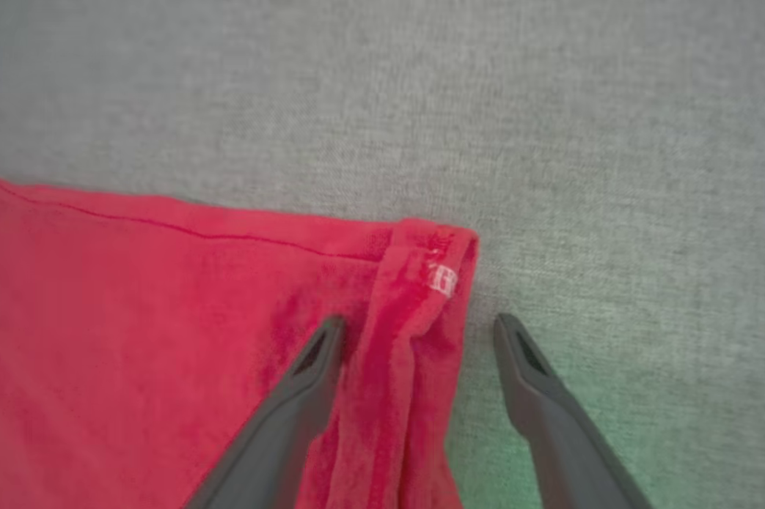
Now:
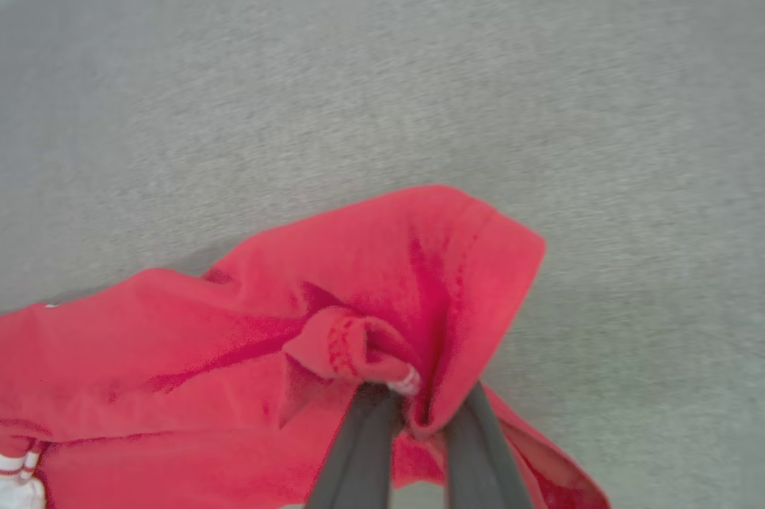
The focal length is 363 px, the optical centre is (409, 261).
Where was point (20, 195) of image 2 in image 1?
[163, 193]
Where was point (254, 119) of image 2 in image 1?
[677, 257]
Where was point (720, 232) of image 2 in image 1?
out of view
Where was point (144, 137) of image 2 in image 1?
[449, 198]
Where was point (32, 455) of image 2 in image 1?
out of view
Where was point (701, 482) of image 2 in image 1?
out of view
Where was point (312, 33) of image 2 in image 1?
out of view
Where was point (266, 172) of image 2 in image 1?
[687, 364]
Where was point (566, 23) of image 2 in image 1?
out of view
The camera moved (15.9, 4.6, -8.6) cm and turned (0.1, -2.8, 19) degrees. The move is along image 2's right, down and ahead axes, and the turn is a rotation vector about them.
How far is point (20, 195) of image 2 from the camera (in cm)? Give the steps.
Match in image 1: (163, 193)
Lens distortion: too large to triangulate
Depth ~ 21.5 cm
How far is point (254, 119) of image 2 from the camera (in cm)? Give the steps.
Match in image 1: (677, 257)
Lens distortion: small
Corrected for the turn = (677, 257) rotated by (-0.1, 2.8, -19) degrees = (688, 164)
Disparity in x = 688 - 254 = 434 px
Pixels from centre = 688 - 409 = 279 px
Depth = (focal length * move right - pixels from centre * move ahead) / disparity = (363 * 15.9 - 279 * (-8.6)) / 434 = (5771.7 - (-2399.4)) / 434 = 8171.1 / 434 = 18.8 cm
